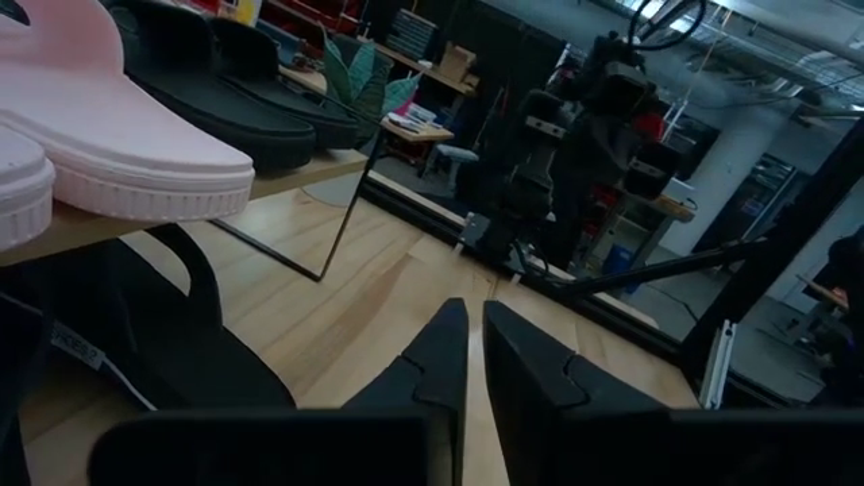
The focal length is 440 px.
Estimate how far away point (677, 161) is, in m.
0.486
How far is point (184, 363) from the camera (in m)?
0.271
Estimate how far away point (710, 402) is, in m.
0.652
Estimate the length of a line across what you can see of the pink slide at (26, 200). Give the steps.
Real size ≈ 3.1 cm
Opposite edges: (26, 240), (27, 139)
Size in the image = √((27 − 26)² + (240 − 139)²) = 101 px
